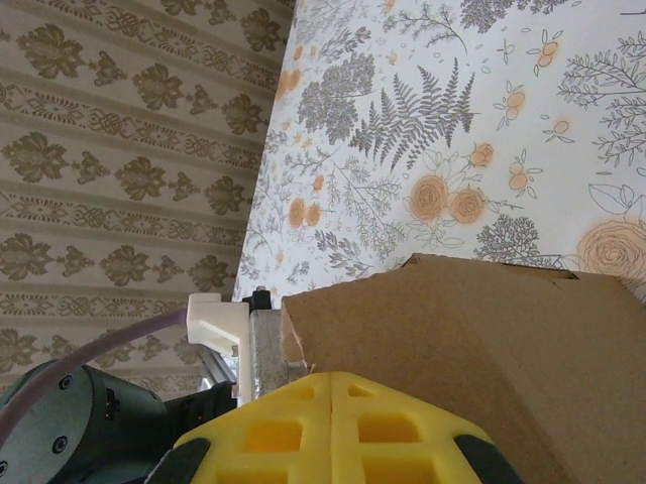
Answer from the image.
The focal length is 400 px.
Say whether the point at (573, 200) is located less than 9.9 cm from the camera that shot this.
No.
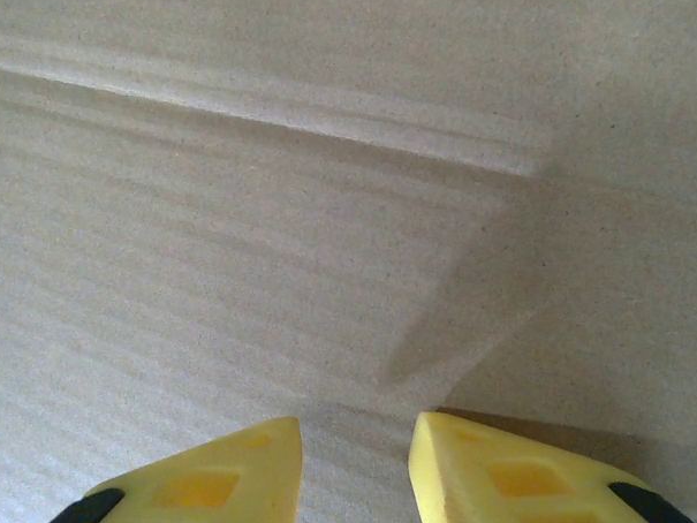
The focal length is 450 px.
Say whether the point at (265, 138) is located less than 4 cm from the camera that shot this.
No.
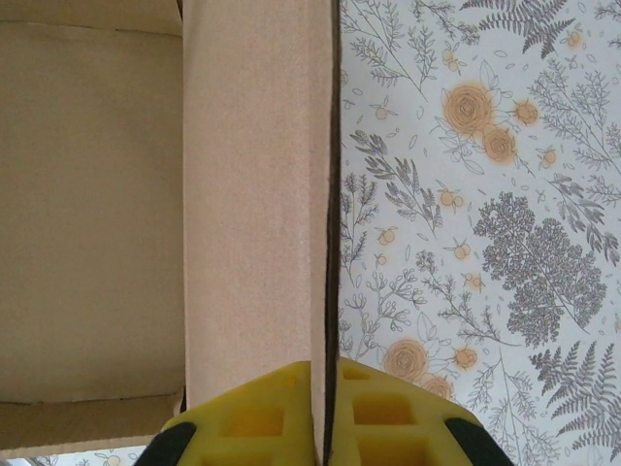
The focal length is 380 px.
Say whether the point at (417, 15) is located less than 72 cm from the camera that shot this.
Yes.
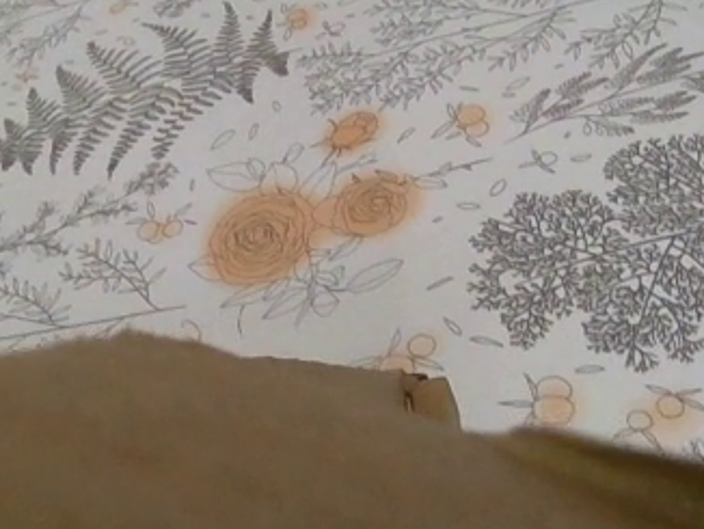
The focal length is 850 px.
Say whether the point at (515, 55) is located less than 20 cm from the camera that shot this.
No.
